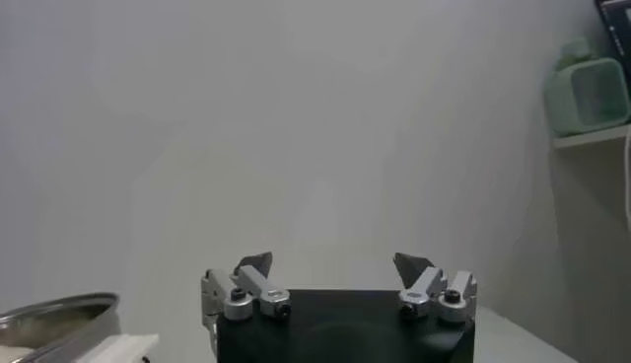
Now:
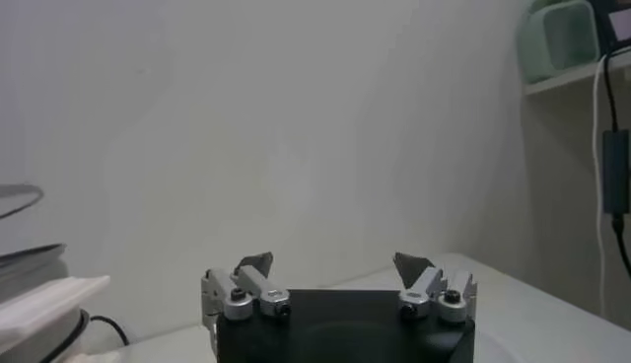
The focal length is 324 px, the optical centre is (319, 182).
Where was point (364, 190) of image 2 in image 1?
[389, 240]
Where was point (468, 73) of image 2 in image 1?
[495, 127]
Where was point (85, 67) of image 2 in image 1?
[138, 120]
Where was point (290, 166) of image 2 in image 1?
[318, 214]
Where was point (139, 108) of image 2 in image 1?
[182, 157]
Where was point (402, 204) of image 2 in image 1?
[428, 255]
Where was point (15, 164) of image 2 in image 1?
[71, 205]
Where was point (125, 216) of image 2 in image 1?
[162, 257]
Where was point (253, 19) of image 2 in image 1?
[289, 77]
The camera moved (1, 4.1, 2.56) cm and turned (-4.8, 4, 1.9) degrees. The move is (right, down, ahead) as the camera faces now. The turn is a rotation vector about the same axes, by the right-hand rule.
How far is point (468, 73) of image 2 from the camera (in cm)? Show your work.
In image 1: (495, 127)
Lens distortion: small
Without the rotation = (495, 127) rotated by (4.8, -4, -1.9) degrees = (467, 96)
Parallax in y = 96 − 73 = 23 px
Pixels from centre = 96 − 182 = -86 px
Depth = (focal length × move down − pixels from centre × move ahead) ÷ parallax = (324 × 4.1 − (-86) × 2.56) ÷ 23 = (1328.4 − (-220.16)) ÷ 23 = 1548.56 ÷ 23 = 67.3 cm
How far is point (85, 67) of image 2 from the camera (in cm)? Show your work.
In image 1: (138, 120)
Lens distortion: small
Without the rotation = (138, 120) rotated by (4.8, -4, -1.9) degrees = (100, 95)
Parallax in y = 95 − 67 = 28 px
Pixels from centre = 95 − 182 = -87 px
Depth = (focal length × move down − pixels from centre × move ahead) ÷ parallax = (324 × 4.1 − (-87) × 2.56) ÷ 28 = (1328.4 − (-222.72)) ÷ 28 = 1551.12 ÷ 28 = 55.4 cm
